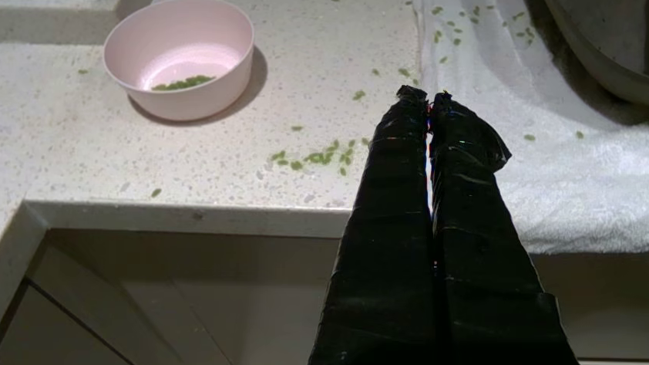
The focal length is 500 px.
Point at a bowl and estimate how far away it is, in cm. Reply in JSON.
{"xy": [180, 58], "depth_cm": 45.1}
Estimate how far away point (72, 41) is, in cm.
46.1
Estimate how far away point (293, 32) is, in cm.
48.2
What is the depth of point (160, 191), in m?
0.365
